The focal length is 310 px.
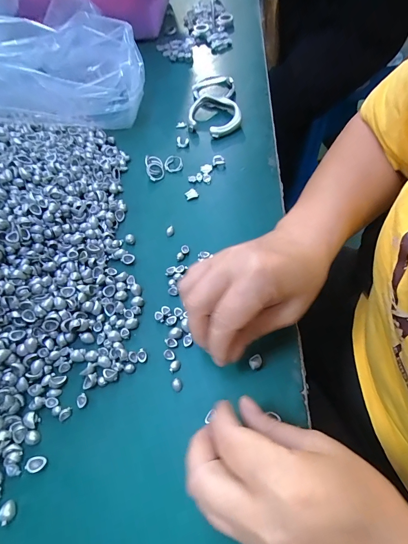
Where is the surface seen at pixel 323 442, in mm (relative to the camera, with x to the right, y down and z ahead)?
(70, 100, 169)

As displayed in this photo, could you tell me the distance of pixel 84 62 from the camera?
1.428 ft

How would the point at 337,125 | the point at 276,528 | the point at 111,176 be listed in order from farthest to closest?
the point at 337,125 > the point at 111,176 > the point at 276,528

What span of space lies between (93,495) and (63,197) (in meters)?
0.277

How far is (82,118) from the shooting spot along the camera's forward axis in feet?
1.319

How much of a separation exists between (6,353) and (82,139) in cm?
26.8

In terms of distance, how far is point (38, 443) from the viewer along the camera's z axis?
230 millimetres

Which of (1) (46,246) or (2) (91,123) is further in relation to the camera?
(2) (91,123)

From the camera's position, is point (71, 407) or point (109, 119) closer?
point (71, 407)

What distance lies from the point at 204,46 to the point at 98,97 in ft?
0.742

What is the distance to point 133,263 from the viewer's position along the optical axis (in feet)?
1.017

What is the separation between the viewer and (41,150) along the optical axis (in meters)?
0.357

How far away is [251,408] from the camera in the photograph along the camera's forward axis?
0.195m

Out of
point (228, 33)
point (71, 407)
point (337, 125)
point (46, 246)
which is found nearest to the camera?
point (71, 407)

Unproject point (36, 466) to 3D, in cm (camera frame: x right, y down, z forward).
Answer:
(-12.1, 14.1, 21.8)

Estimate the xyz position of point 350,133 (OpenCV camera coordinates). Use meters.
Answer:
(0.145, -0.136, 0.306)

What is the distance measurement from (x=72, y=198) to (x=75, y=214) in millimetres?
19

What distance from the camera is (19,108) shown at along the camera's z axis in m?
0.379

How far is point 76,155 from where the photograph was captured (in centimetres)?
37.2

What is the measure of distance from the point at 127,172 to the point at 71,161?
62 millimetres

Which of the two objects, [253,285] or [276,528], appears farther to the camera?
[253,285]

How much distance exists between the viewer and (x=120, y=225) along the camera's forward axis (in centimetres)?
33.9

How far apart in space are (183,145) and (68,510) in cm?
38.0
